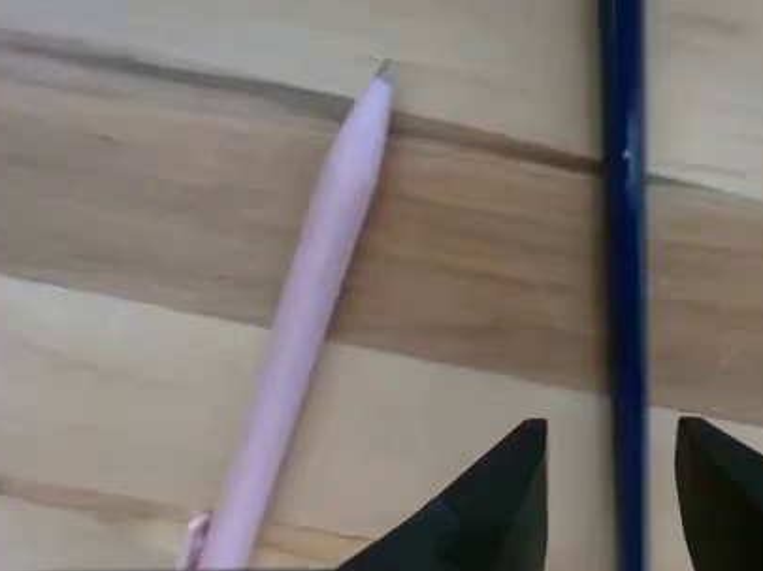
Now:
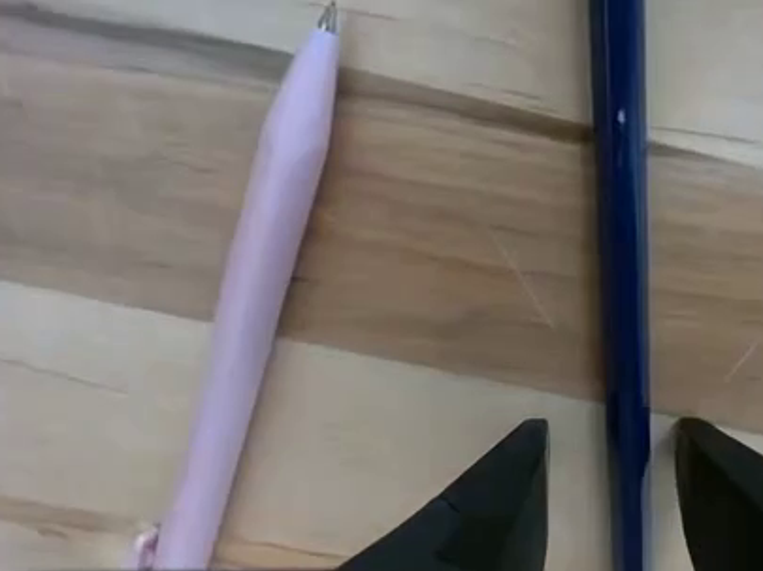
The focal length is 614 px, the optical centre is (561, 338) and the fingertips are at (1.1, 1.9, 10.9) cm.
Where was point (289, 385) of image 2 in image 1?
[335, 383]
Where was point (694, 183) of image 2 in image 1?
[685, 208]
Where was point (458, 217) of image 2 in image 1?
[487, 237]
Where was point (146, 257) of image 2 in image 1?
[212, 270]
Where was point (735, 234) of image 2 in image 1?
[720, 250]
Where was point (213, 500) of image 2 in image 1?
[262, 488]
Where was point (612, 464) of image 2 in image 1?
[616, 454]
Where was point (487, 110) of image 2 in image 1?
[514, 147]
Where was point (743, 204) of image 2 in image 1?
[725, 225]
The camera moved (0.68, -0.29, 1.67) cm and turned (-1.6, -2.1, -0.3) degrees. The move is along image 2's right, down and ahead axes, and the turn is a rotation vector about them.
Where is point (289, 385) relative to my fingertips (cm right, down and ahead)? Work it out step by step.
Same point in image 1: (335, 383)
Lens distortion: small
Without the rotation = (335, 383) rotated by (1.6, 2.1, 0.3) degrees = (360, 364)
Disparity in x = 360 − 289 = 71 px
Pixels from centre = 360 − 561 = -201 px
Depth = (focal length × move right − pixels from centre × move ahead) / disparity = (614 × 0.68 − (-201) × 1.67) / 71 = (417.52 − (-335.67)) / 71 = 753.19 / 71 = 10.6 cm
Right of the camera = (x − centre x) × depth / focal length = (289 − 561) × 10.6 / 614 = -4.7 cm
Down from the camera = (y − centre y) × depth / focal length = (385 − 338) × 10.6 / 614 = 0.8 cm
Offset = (right, down, depth) − fingertips = (-4.7, 0.8, 10.6) − (1.1, 1.9, 10.9) = (-5.8, -1.1, -0.3) cm
Between the fingers? no
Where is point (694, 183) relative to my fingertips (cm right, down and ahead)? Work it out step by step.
Same point in image 1: (685, 208)
Lens distortion: small
Without the rotation = (685, 208) rotated by (1.6, 2.1, 0.3) degrees = (710, 190)
Disparity in x = 710 − 694 = 16 px
Pixels from centre = 710 − 561 = 149 px
Depth = (focal length × move right − pixels from centre × move ahead) / disparity = (614 × 0.68 − 149 × 1.67) / 16 = (417.52 − 248.83) / 16 = 168.69 / 16 = 10.5 cm
Right of the camera = (x − centre x) × depth / focal length = (694 − 561) × 10.5 / 614 = 2.3 cm
Down from the camera = (y − centre y) × depth / focal length = (183 − 338) × 10.5 / 614 = -2.7 cm
Offset = (right, down, depth) − fingertips = (2.3, -2.7, 10.5) − (1.1, 1.9, 10.9) = (1.2, -4.6, -0.4) cm
Between the fingers? no
